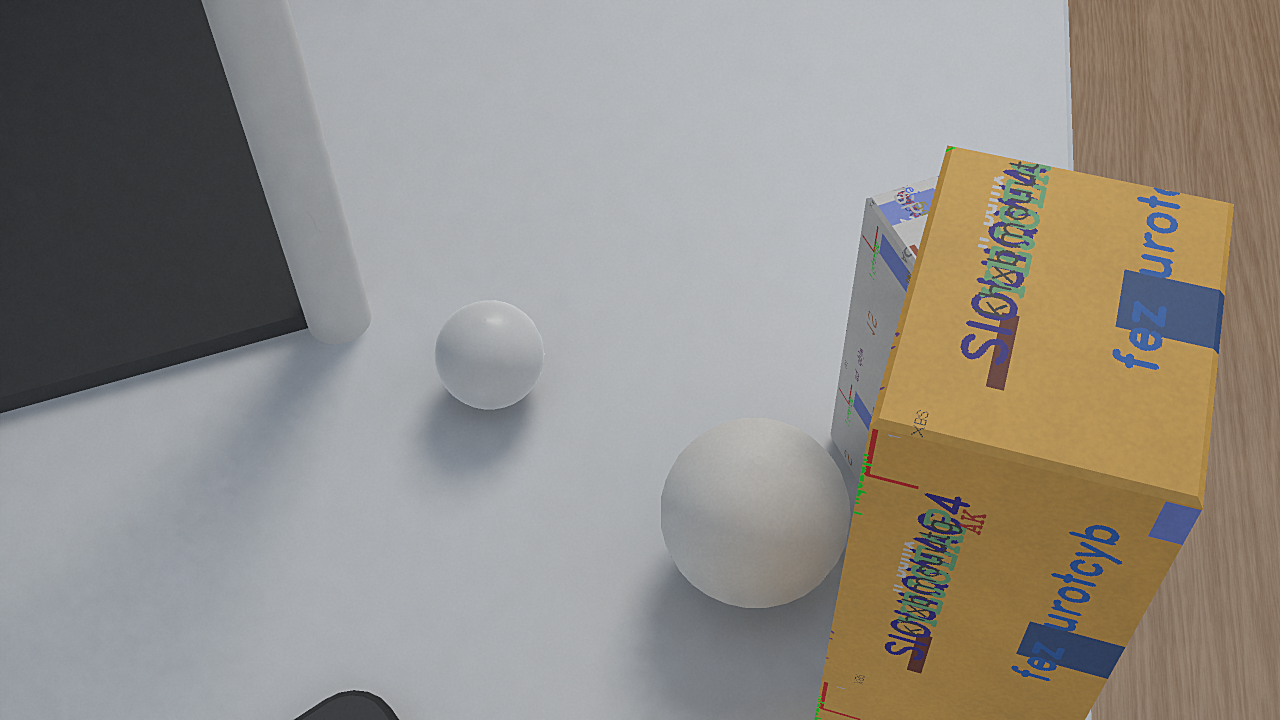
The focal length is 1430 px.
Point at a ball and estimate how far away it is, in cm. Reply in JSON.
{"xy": [489, 354], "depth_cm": 34.8}
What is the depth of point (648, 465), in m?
0.357
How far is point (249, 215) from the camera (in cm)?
40.4
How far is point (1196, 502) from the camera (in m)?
0.150
